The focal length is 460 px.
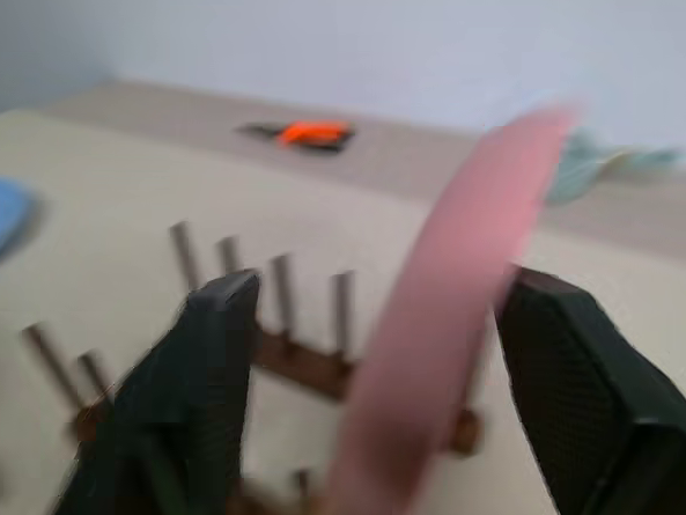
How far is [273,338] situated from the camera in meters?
0.296

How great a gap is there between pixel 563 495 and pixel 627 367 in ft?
0.079

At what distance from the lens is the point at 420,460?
0.273 ft

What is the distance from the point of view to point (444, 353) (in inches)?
3.31

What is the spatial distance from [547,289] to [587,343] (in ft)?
0.041

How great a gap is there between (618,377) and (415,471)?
3.9 centimetres

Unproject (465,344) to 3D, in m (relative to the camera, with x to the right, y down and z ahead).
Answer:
(0.022, 0.016, 0.084)

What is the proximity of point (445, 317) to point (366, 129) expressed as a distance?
0.562m

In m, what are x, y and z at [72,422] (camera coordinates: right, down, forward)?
(-0.146, 0.089, 0.240)

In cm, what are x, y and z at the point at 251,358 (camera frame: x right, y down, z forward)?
(-1.8, 2.0, 8.9)

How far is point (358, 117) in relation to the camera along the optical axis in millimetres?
649

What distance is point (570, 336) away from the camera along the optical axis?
0.070 metres

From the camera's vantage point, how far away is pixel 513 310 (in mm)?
84

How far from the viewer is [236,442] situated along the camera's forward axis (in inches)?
3.09

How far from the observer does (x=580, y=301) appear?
0.075m

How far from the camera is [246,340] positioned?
8.7 cm
